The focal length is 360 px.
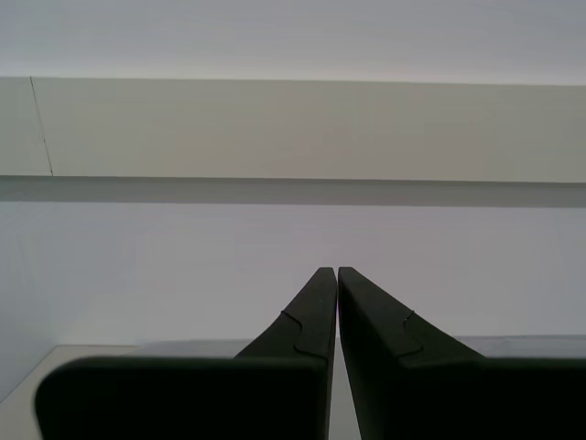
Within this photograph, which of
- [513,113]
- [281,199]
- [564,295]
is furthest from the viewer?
[564,295]

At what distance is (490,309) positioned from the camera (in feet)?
1.929

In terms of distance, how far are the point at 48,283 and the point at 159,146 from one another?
1.049 feet

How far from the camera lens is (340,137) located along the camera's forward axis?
437mm

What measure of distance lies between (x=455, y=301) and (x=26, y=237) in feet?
2.210

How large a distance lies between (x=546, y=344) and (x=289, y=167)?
51.1 centimetres

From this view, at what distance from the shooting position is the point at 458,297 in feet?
1.901

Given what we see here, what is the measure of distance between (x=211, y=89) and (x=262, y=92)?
59 millimetres

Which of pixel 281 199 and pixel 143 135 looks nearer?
pixel 143 135

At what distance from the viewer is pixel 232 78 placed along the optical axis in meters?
0.453

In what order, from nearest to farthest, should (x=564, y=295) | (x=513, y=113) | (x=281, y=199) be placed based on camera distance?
(x=513, y=113) < (x=281, y=199) < (x=564, y=295)

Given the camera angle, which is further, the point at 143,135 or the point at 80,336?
the point at 80,336

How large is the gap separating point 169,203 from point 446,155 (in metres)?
0.382

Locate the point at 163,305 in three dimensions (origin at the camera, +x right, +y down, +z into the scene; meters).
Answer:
(-0.221, 0.132, 0.579)

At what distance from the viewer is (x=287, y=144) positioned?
1.441 ft

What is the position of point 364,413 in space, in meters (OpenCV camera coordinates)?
(0.014, 0.040, 0.076)

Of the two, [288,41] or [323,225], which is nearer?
[288,41]

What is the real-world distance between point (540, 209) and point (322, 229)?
1.065ft

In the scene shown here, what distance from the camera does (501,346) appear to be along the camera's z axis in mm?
581

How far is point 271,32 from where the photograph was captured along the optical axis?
43.5cm

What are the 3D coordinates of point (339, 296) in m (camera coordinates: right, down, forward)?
(0.009, 0.018, 0.087)

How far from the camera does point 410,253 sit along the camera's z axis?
552 millimetres

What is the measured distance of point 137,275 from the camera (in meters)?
0.560
